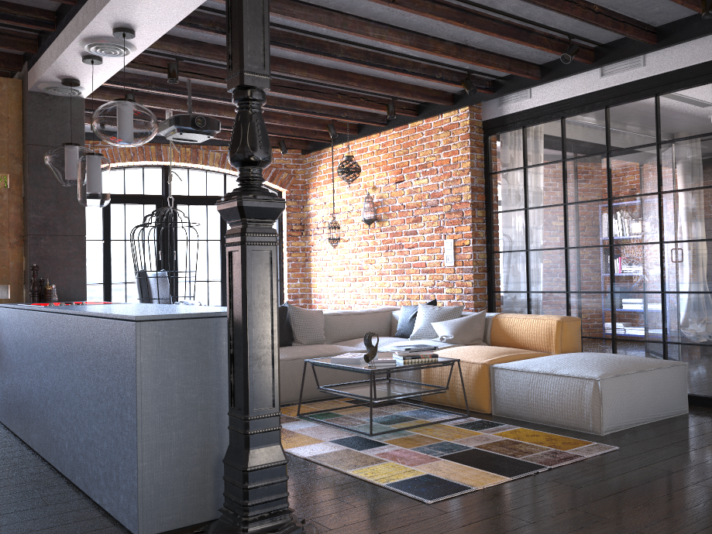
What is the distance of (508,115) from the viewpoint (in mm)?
6290

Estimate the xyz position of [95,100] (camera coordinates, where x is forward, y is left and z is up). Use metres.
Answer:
(6.59, 2.48, 1.59)

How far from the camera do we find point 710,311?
15.9 ft

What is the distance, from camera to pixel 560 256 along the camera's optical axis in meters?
5.86

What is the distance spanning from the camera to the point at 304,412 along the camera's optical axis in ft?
16.2

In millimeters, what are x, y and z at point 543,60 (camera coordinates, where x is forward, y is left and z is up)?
(5611, -1542, 1698)

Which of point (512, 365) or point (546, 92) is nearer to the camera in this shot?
point (512, 365)

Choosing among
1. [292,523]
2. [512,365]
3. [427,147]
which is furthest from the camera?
[427,147]

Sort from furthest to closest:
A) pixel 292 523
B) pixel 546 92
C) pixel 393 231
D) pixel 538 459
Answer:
1. pixel 393 231
2. pixel 546 92
3. pixel 538 459
4. pixel 292 523

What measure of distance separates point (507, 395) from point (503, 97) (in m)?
3.00

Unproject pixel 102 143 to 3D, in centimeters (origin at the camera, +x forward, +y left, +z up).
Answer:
(806, 295, 144)

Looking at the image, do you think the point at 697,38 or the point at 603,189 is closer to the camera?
the point at 697,38

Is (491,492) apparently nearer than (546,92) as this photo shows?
Yes

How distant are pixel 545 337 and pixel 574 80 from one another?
2.17 metres

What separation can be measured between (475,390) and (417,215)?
2.64m

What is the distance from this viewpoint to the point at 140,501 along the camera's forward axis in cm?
258

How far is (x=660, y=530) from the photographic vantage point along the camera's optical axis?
8.36ft

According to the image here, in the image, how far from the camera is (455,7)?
14.5 feet

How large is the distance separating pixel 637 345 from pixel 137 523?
13.3 ft

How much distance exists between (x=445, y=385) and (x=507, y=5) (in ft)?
8.77

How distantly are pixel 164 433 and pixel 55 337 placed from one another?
128 cm

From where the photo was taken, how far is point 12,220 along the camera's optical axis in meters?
5.18

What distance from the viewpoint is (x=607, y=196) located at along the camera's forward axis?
18.0 feet
